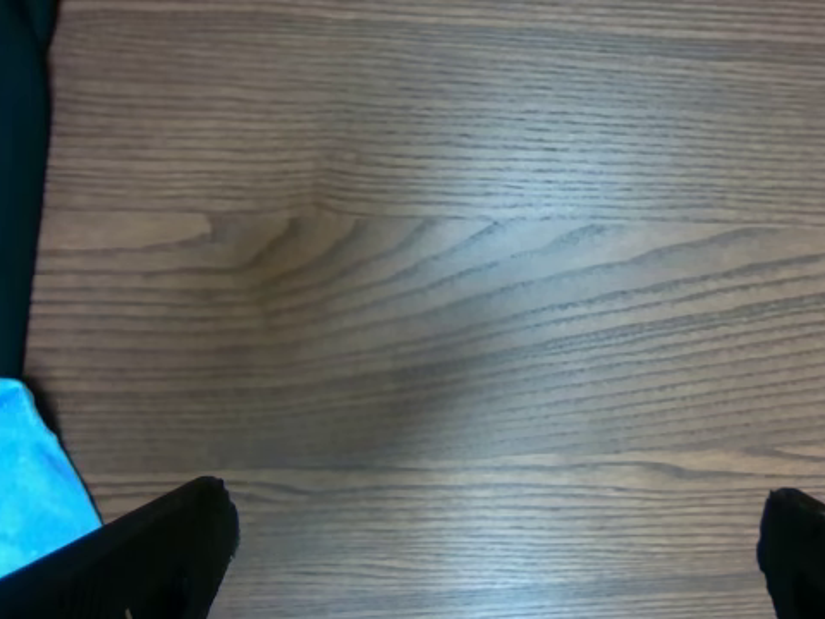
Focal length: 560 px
the cloth @ (21, 509) offset left or right of the gripper (centimetres; use signs: + is right):
-21.6
fingers to the cloth @ (21, 509) forward along the gripper's axis (centimetres):
11.5
the cloth @ (21, 509) vert. offset from the gripper's centerline, wrist cam (centimetres; count down as positive):
12.0
